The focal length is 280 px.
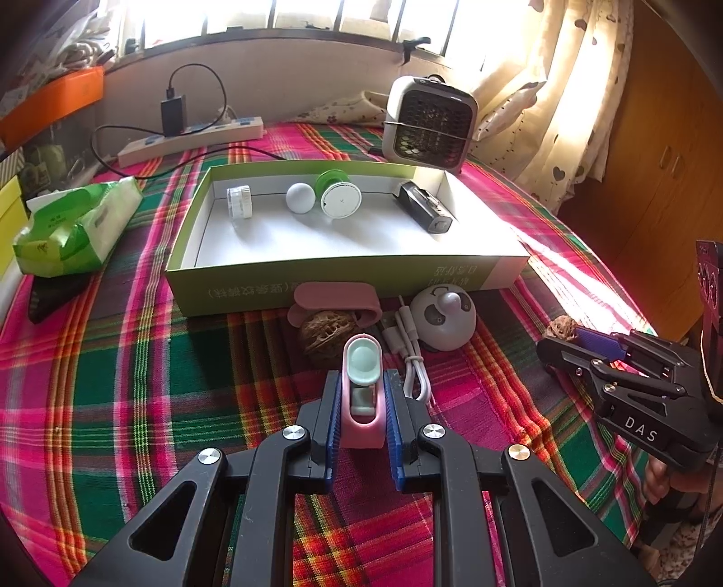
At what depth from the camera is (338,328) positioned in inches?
5.08

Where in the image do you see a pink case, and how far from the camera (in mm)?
(336, 297), 141 mm

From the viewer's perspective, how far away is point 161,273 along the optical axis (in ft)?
0.522

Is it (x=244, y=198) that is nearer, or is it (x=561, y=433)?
(x=561, y=433)

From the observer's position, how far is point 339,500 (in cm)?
9.7

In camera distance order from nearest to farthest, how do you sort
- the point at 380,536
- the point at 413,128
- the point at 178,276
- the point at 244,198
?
the point at 380,536 → the point at 178,276 → the point at 244,198 → the point at 413,128

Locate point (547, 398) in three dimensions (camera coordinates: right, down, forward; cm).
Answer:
(12.2, 6.0, 14.5)

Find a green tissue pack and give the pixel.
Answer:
[75, 225]

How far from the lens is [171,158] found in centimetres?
29.9

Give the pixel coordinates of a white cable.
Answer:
(411, 327)

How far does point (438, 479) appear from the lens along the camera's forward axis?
63mm

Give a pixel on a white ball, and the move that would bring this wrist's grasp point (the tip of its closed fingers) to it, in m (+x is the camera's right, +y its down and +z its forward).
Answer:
(300,197), offset (-0.049, -0.124, 0.080)

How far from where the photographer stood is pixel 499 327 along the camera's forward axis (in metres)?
0.179

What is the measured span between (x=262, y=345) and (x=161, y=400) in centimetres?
6.4

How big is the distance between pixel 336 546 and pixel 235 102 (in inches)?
25.94

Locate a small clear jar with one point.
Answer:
[239,202]

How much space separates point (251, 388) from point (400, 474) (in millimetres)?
88

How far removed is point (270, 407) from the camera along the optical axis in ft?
0.394

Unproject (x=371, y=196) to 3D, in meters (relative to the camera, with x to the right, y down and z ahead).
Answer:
(0.010, -0.111, 0.263)

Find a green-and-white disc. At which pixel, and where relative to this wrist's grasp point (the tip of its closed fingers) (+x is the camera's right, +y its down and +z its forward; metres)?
[339, 196], offset (-0.017, -0.123, 0.079)

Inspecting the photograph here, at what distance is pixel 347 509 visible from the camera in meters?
0.095

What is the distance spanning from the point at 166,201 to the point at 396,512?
31.4 cm

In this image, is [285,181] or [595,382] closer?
[595,382]
